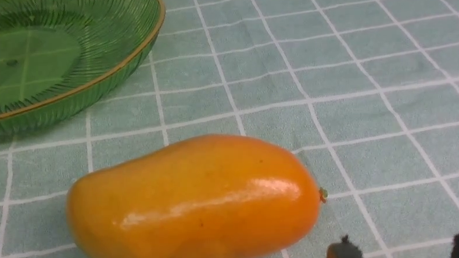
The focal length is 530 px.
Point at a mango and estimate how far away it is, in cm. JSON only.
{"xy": [188, 211], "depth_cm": 22.6}
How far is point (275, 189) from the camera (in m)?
0.23
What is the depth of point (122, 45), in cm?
41.0
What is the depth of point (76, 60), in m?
0.41
